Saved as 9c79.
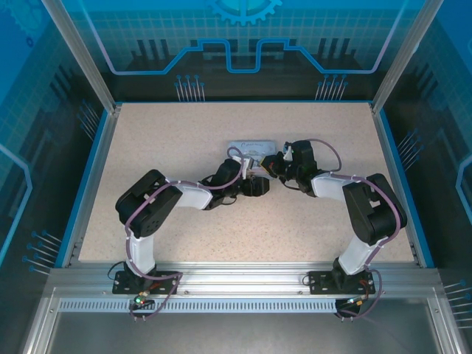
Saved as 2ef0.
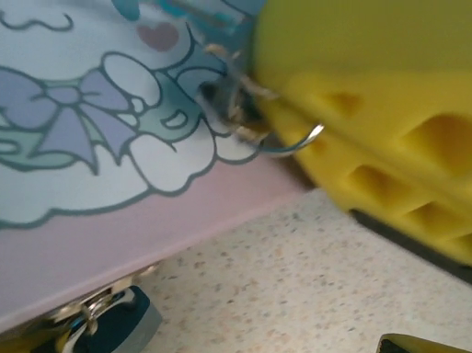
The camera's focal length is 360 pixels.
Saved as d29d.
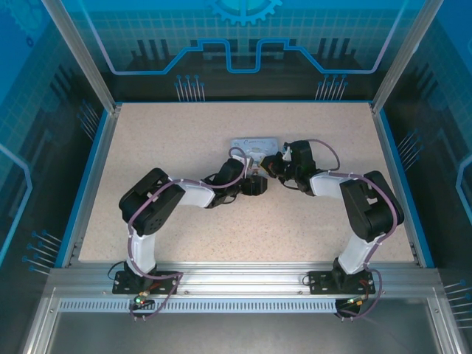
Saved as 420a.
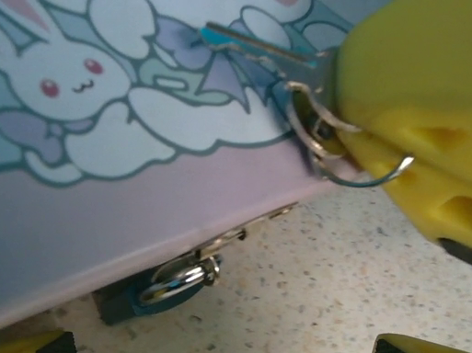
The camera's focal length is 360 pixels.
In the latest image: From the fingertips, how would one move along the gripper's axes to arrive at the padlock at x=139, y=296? 22 millimeters to the left, then 10 millimeters up, then 9 millimeters forward
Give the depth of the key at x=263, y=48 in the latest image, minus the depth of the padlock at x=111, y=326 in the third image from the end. -35 millimeters
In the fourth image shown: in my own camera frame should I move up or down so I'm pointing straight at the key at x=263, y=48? up
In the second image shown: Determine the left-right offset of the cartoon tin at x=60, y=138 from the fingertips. 23 millimeters to the left
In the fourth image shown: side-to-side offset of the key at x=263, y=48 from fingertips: 7 millimeters to the right
